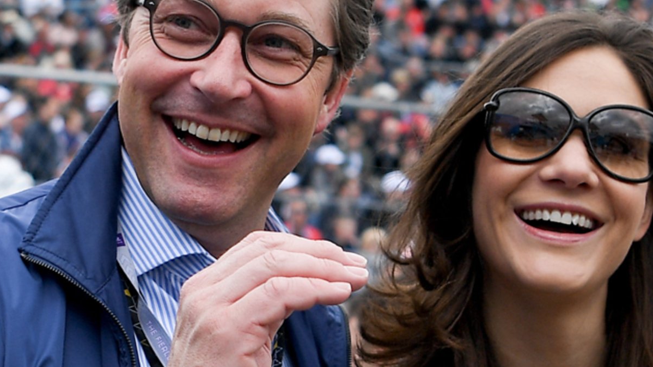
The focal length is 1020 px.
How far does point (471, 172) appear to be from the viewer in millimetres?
2411

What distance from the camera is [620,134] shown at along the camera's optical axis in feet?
7.21

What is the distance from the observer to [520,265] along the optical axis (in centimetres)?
216

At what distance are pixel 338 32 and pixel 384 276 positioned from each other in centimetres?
80

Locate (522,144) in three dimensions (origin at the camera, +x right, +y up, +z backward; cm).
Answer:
(42, 9, -220)

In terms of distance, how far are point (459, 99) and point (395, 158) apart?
5.35m

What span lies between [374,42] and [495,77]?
11948 mm

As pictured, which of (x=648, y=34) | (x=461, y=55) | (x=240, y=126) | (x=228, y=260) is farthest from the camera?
(x=461, y=55)

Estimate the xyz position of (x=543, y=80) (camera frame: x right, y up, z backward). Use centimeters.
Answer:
(49, 23, -227)

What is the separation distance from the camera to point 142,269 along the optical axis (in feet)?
6.26

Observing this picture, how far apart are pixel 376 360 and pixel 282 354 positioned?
399 mm

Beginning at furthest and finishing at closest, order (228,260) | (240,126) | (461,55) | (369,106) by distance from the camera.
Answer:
(461,55) > (369,106) > (240,126) > (228,260)

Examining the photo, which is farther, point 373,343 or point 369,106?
point 369,106

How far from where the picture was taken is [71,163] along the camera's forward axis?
1916 millimetres

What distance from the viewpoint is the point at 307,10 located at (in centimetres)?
206

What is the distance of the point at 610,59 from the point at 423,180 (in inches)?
20.0

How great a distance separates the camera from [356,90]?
11919mm

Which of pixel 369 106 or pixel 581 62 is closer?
pixel 581 62

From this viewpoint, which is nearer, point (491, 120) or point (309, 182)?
point (491, 120)

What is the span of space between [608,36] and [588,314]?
64cm

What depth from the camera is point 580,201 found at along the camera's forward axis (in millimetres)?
2154

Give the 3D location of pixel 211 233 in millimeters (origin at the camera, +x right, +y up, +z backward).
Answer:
(-233, -102, -2077)

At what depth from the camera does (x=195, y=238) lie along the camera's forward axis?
2071mm
